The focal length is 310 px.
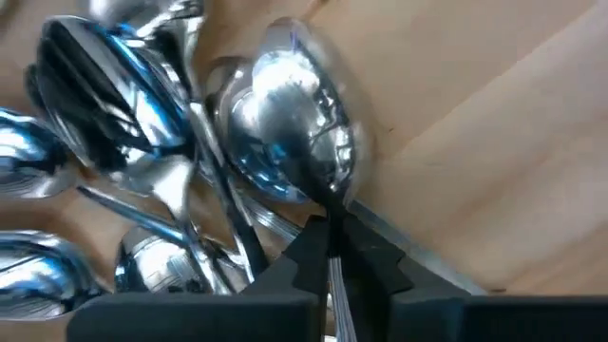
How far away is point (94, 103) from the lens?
100 mm

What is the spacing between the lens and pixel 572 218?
0.332 feet

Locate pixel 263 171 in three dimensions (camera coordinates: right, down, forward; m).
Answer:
(-0.014, -0.001, 0.100)

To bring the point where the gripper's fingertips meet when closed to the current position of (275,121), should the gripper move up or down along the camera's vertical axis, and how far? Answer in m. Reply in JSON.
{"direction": "up", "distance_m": 0.035}

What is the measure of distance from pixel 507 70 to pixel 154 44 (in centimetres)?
11.4

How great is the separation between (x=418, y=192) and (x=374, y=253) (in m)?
0.042

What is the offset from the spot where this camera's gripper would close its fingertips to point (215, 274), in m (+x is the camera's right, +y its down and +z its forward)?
(-0.043, 0.018, 0.003)

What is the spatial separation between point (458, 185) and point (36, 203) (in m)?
0.168

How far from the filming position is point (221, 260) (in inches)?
4.57

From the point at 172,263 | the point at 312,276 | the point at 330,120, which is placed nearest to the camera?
the point at 312,276

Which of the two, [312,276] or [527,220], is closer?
[312,276]

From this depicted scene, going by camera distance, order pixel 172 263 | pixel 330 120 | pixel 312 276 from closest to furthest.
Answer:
pixel 312 276 < pixel 330 120 < pixel 172 263

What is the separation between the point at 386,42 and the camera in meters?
0.099

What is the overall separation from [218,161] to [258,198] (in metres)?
0.020

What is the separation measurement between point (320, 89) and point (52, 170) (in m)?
0.103

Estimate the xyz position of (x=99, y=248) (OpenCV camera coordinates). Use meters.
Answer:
(-0.088, 0.032, 0.130)

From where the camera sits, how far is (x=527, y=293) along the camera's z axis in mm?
108

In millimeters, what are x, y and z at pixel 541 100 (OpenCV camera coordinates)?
(74, -23, 96)

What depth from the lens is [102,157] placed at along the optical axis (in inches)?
4.10

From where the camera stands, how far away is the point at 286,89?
3.75 inches

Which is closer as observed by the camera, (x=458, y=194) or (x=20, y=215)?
(x=458, y=194)

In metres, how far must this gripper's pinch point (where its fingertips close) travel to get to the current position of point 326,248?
0.033

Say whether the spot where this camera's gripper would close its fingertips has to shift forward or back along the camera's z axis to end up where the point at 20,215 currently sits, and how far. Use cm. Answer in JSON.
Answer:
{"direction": "forward", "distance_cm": 2.2}

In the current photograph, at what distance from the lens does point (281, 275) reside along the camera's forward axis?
2.47 inches

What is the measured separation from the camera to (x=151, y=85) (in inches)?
3.93

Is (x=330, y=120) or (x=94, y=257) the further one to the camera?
(x=94, y=257)

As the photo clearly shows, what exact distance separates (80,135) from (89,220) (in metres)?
0.044
